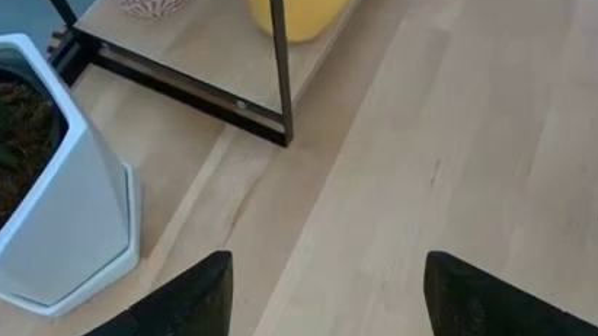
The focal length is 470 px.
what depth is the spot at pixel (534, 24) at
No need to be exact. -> 436 mm
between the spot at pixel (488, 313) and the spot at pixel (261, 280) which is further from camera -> The spot at pixel (261, 280)
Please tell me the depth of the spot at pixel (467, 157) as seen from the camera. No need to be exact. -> 374 mm
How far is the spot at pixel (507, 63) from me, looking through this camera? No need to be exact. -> 416 mm
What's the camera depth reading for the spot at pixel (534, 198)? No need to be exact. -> 357 mm
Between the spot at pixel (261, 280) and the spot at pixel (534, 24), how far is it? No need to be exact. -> 335 mm
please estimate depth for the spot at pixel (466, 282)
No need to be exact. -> 86 mm
